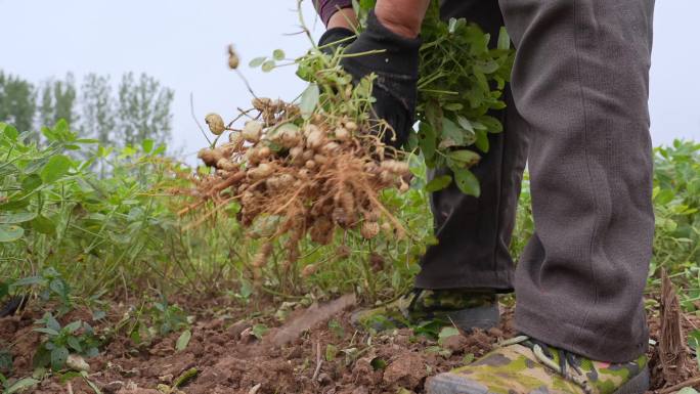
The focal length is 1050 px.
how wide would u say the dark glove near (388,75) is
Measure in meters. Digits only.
0.09
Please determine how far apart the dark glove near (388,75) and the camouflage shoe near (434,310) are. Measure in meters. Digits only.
0.56
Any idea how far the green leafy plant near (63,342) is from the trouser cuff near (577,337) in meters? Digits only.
0.78
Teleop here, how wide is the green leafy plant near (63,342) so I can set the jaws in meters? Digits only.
0.09
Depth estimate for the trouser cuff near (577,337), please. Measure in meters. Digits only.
1.41
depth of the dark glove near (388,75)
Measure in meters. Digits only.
1.42
